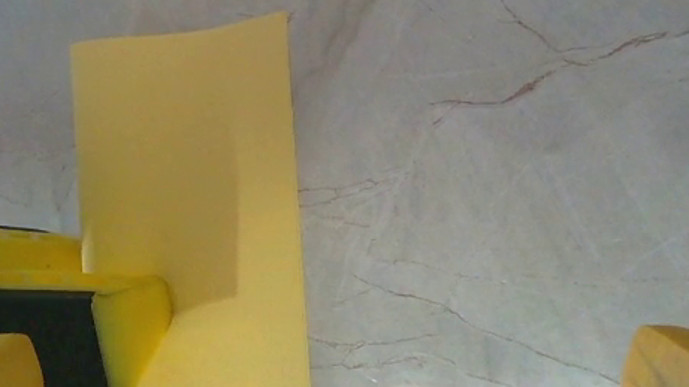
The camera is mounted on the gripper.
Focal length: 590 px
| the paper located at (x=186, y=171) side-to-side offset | Left by 4.7 cm |
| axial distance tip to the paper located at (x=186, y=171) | 10.3 cm |
